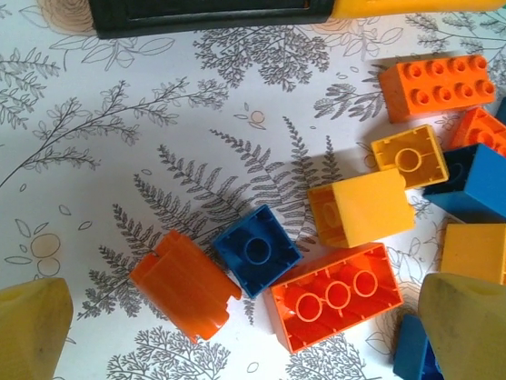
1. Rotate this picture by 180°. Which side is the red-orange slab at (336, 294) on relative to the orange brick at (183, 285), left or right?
left
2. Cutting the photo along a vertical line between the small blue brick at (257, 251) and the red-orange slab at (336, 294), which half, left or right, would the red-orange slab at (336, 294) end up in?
right
